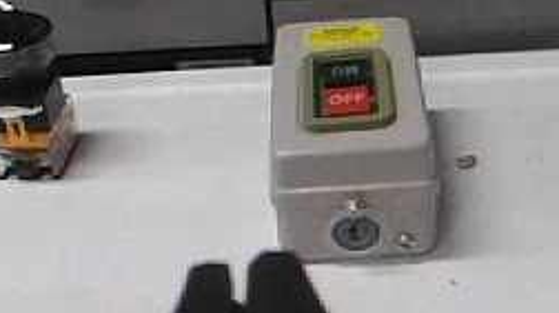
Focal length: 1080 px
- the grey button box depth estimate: 37 cm
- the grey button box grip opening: 6 cm
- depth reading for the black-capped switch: 44 cm
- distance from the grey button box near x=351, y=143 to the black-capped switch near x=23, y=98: 15 cm
